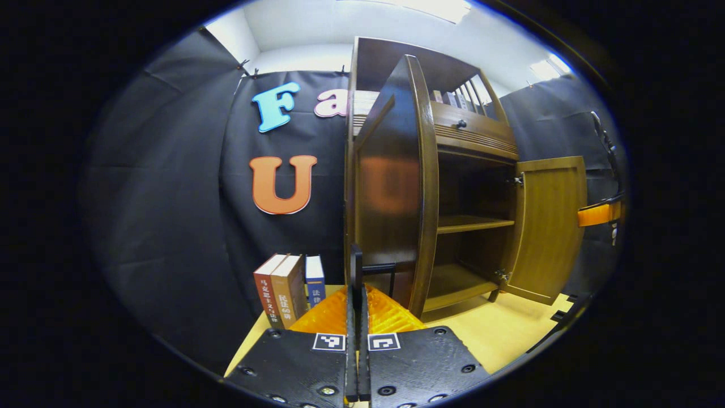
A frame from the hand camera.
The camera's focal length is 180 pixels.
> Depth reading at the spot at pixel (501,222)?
43.0 centimeters
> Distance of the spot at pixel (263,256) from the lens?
75.8 centimeters
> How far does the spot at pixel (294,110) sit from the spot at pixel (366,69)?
41.1 centimeters
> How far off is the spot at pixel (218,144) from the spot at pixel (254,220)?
43.5 centimeters
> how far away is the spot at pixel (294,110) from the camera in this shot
73.3 centimeters
